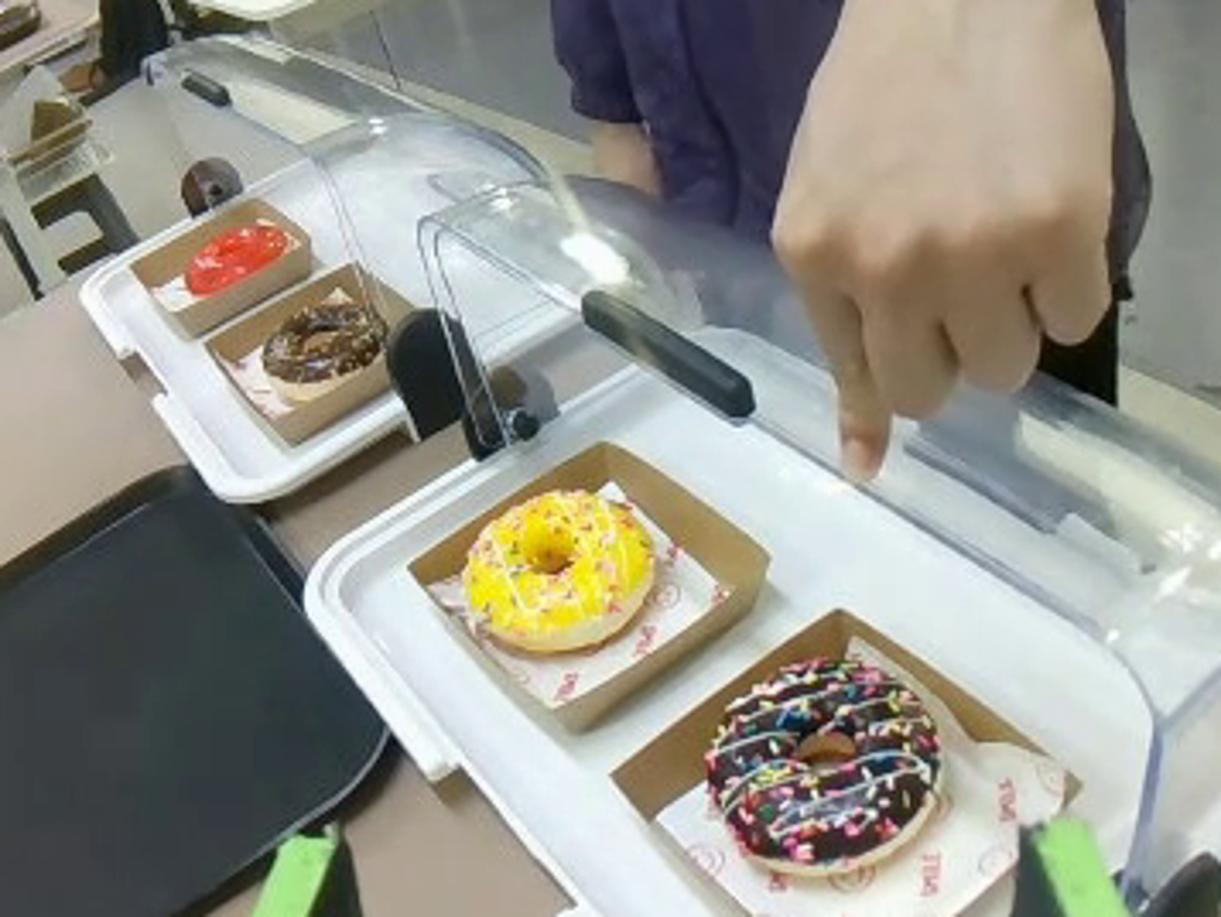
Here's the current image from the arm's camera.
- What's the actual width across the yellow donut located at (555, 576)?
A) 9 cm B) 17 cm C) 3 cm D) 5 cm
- A
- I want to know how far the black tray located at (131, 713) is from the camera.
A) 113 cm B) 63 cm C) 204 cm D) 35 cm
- B
